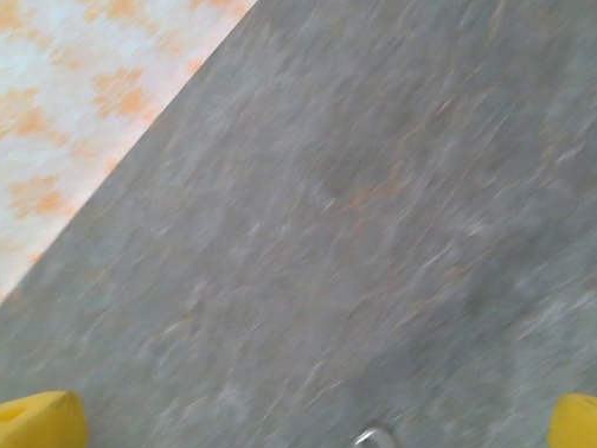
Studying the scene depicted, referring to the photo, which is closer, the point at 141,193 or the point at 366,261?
the point at 366,261

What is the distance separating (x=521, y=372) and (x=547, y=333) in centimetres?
2.2

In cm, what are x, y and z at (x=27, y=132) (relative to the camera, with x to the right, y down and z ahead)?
(-25.7, -8.7, 45.1)

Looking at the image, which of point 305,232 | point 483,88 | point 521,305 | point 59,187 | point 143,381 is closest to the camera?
point 521,305

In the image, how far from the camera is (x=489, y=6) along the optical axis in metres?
0.302

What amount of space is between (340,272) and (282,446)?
11.0 cm

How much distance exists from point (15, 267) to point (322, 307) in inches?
16.11

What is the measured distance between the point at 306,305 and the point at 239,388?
0.232 feet

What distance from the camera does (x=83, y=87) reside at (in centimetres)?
45.0

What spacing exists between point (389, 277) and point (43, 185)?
15.38 inches

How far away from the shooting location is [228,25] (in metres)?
0.479

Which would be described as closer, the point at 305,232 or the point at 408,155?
the point at 408,155

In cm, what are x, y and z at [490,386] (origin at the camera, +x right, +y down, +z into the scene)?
(9.4, 7.9, 21.8)

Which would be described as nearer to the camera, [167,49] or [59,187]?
[167,49]

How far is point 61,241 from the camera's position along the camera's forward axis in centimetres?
50.6

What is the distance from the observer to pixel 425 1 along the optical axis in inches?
13.21

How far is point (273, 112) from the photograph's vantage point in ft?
1.266

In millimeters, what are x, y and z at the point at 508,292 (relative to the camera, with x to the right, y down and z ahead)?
(107, 35, 230)

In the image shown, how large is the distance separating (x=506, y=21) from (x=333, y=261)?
187mm

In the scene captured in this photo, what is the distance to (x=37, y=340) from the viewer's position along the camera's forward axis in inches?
18.16

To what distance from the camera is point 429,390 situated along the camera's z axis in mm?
234

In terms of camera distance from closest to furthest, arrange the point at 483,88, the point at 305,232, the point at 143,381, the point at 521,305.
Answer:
the point at 521,305, the point at 483,88, the point at 305,232, the point at 143,381

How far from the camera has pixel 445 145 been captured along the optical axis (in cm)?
28.2
